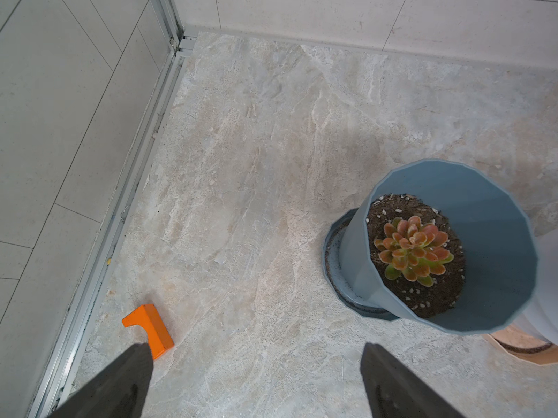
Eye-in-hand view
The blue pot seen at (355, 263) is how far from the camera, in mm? 231
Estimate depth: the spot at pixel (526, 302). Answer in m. 0.193
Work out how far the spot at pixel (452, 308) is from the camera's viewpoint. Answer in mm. 242
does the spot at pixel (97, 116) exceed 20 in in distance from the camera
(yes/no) no
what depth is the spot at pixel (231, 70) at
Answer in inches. 16.3
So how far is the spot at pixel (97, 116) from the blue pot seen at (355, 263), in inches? 15.7
